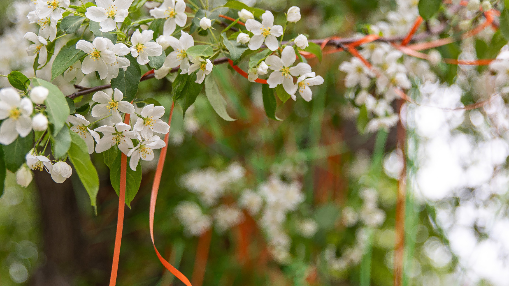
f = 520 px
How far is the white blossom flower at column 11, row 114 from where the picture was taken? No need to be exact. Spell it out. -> Thirty-three centimetres
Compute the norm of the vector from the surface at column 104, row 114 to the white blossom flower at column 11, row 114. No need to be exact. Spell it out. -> Seven centimetres
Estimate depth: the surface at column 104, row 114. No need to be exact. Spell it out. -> Thirty-eight centimetres
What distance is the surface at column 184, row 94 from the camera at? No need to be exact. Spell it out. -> Forty-one centimetres
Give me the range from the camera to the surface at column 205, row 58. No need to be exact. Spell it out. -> Forty centimetres
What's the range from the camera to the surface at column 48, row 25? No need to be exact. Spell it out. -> Forty centimetres
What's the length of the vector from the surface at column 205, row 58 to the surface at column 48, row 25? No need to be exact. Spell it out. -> Twelve centimetres
